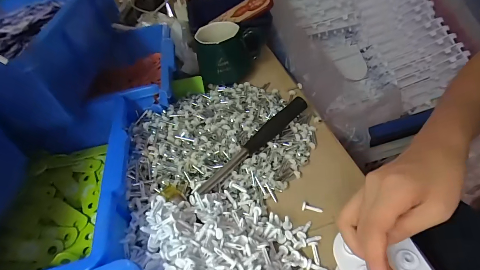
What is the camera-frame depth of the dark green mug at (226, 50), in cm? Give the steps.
Edge pixels: (222, 21), (222, 85)
Actual size across the view ~ 11.6 cm
Apparent size = 85 - 21 = 64 px
Focal length ~ 270 px
Depth = focal length * actual size / apparent size = 270 * 11.6 / 64 = 48.9 cm
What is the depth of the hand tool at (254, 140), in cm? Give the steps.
Edge pixels: (201, 194), (303, 99)
Actual size across the view ~ 19.1 cm
Apparent size = sqrt((303 - 201)**2 + (194 - 99)**2) = 139 px
Depth = focal length * actual size / apparent size = 270 * 19.1 / 139 = 37.1 cm
